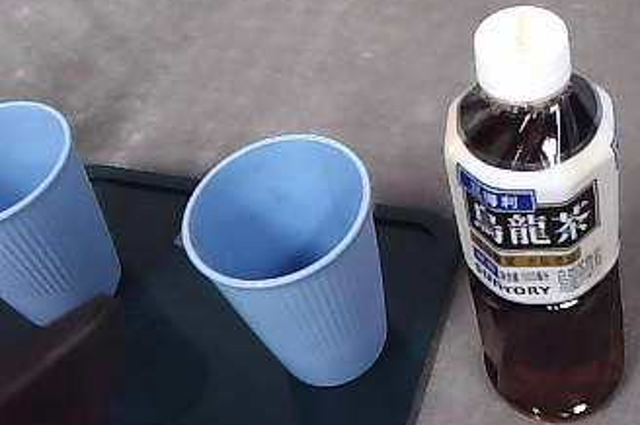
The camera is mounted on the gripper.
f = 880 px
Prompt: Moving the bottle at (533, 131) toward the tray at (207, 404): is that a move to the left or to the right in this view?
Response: Left.

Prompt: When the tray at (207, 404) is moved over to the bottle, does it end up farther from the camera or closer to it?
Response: Closer.

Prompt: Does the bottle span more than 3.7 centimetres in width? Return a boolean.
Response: True

